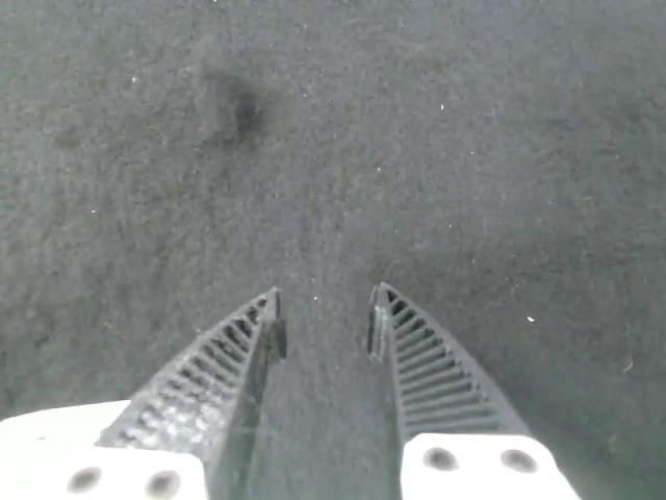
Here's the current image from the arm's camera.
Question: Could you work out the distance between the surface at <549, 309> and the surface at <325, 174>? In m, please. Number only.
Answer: 0.089

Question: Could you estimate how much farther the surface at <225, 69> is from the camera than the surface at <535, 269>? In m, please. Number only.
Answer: 0.033

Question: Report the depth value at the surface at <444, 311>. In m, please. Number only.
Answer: 0.158

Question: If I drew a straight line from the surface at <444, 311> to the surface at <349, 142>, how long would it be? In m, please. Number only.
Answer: 0.071

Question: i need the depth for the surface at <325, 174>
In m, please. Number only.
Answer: 0.175

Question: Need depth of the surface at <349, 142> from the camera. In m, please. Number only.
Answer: 0.177

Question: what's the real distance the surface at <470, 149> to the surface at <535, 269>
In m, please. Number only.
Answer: 0.048

